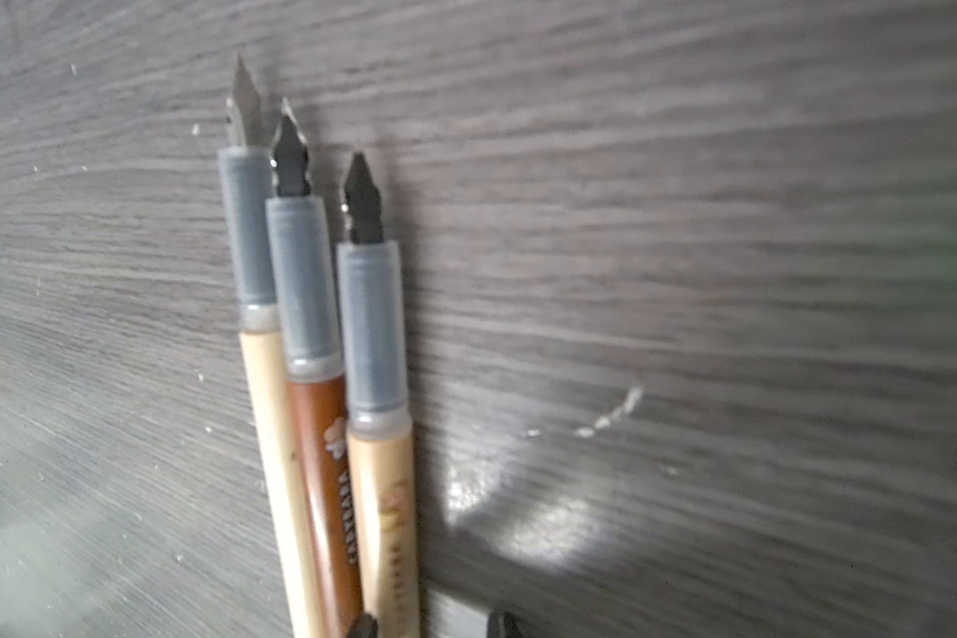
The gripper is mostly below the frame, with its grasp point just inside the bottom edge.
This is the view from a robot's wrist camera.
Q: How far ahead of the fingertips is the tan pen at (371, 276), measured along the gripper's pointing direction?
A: 0.7 inches forward.
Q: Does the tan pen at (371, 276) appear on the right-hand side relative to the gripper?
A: Nope.
